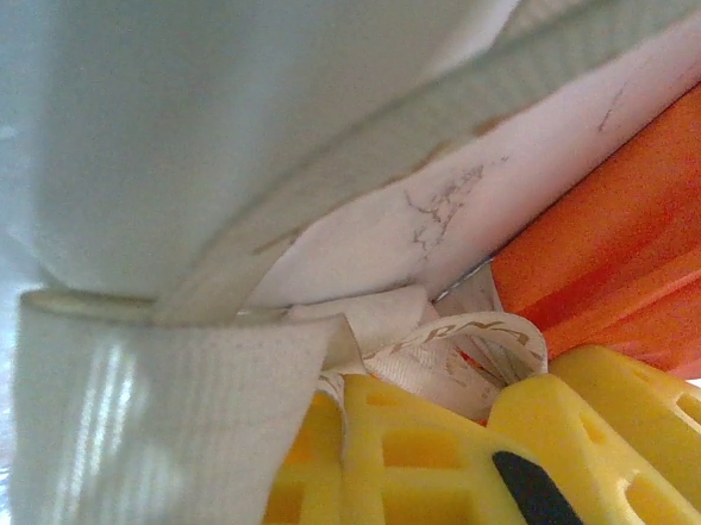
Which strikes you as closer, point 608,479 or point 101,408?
point 101,408

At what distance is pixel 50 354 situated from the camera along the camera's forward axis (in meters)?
0.043

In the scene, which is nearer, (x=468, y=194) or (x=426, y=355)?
(x=468, y=194)

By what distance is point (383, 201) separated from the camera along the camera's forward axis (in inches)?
2.36

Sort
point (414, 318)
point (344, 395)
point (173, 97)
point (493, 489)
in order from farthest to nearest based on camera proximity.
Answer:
point (414, 318)
point (344, 395)
point (493, 489)
point (173, 97)

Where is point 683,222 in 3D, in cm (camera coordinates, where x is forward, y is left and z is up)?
(10.0, -7.1, 0.9)

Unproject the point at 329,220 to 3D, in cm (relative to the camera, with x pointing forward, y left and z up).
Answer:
(5.6, 0.3, 0.5)

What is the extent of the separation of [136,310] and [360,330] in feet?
0.166

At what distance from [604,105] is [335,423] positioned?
0.068 meters

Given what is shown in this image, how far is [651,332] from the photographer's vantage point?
11.4 centimetres

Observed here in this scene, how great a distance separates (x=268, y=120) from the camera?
0.034 m

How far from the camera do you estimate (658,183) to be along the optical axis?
102 millimetres

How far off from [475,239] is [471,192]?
33 millimetres

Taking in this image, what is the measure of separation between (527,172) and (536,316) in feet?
0.160

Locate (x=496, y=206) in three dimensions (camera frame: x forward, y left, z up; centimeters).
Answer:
(9.2, -2.9, 1.1)

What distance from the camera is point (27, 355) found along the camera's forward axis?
44 mm

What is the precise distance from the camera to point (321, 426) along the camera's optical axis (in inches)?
2.77

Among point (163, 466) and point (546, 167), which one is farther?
point (546, 167)

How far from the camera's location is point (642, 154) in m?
0.106

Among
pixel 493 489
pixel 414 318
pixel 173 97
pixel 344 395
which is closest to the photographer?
pixel 173 97

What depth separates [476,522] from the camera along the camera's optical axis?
54 mm

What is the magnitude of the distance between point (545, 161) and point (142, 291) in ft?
0.237

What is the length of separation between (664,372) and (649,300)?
0.027 m
